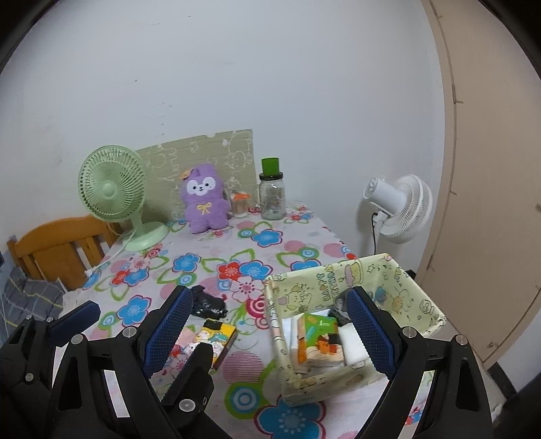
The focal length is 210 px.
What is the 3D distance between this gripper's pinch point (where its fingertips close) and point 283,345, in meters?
0.09

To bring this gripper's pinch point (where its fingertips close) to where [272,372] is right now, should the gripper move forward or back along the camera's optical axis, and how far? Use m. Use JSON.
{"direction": "forward", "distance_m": 0.109}

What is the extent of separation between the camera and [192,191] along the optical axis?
60.6 cm

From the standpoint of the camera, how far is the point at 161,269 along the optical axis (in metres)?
0.46

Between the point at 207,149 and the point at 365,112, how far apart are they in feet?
2.07

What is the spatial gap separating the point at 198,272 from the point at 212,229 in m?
0.21

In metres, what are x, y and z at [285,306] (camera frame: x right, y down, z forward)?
(0.025, 0.112, 0.296)

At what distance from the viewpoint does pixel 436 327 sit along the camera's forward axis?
0.513ft

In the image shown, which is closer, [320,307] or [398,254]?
[320,307]

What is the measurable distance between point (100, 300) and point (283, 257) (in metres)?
0.46

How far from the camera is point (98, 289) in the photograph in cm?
38.6

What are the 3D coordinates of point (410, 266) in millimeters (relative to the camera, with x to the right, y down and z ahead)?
(972, 239, 1180)

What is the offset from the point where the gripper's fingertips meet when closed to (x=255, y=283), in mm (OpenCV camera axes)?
(-28, 67, 278)

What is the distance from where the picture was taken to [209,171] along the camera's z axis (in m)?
0.65

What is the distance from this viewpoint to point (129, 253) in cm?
53.7

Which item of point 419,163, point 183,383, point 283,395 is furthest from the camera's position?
point 419,163

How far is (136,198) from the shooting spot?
0.47 m

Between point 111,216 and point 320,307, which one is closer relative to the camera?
point 320,307

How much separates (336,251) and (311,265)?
84 mm

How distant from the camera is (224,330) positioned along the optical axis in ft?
0.93

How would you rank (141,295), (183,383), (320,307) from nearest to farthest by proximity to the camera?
(183,383)
(320,307)
(141,295)

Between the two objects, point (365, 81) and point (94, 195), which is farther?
point (365, 81)

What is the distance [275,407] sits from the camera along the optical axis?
0.19 m

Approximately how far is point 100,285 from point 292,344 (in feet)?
1.64

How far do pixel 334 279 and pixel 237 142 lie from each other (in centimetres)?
56.6

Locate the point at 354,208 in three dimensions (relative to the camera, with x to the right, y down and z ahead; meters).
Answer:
(0.386, -0.103, 0.878)

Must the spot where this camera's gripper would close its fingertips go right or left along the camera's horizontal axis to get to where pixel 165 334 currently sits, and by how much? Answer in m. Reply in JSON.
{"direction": "left", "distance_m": 0.047}
